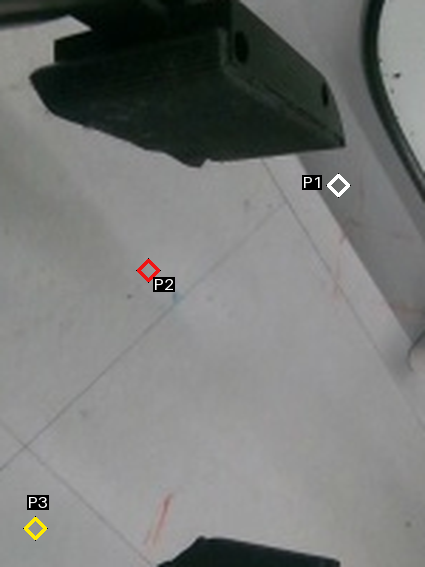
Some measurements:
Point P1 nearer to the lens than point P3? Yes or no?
no
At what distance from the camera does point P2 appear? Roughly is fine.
15 cm
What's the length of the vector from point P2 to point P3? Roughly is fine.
7 cm
